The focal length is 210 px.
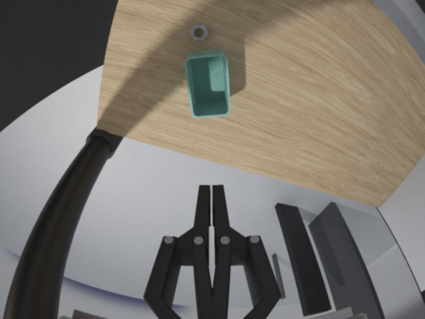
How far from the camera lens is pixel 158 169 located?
1.390 m

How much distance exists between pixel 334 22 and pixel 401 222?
0.873 metres

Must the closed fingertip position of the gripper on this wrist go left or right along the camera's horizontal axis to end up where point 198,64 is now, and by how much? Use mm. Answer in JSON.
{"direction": "left", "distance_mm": 29}

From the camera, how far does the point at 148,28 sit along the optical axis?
35.5cm

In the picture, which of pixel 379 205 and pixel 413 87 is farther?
pixel 379 205

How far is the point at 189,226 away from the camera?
5.898ft

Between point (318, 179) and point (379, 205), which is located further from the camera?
point (379, 205)

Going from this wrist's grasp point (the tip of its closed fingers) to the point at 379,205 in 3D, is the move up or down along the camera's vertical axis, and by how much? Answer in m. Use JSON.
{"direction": "down", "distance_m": 0.200}

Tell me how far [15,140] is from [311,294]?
8.178 feet

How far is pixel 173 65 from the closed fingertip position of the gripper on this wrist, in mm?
360

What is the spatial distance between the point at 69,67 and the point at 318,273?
5.952ft

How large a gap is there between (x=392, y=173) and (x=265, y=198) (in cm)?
105.4

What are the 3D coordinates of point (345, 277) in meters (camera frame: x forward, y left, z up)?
(1.214, -1.061, -0.939)

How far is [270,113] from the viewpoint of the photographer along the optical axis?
1.582 feet

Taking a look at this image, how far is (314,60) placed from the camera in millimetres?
400

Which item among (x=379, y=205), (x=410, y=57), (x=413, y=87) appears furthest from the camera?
(x=379, y=205)

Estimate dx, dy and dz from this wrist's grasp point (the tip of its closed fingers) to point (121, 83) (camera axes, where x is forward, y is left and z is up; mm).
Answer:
(282, 208, 200)

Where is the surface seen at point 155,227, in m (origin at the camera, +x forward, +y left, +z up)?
(1.801, 0.523, -0.632)

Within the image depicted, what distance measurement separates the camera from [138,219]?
1732 millimetres

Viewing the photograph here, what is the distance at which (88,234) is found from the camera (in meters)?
1.925

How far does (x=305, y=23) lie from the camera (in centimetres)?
35.0

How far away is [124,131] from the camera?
19.59 inches

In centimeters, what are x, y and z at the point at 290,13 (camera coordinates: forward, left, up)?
(34.0, -16.3, 30.6)

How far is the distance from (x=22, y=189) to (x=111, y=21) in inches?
76.11

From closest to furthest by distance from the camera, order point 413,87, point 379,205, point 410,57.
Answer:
point 410,57, point 413,87, point 379,205

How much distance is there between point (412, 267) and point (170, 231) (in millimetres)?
1846
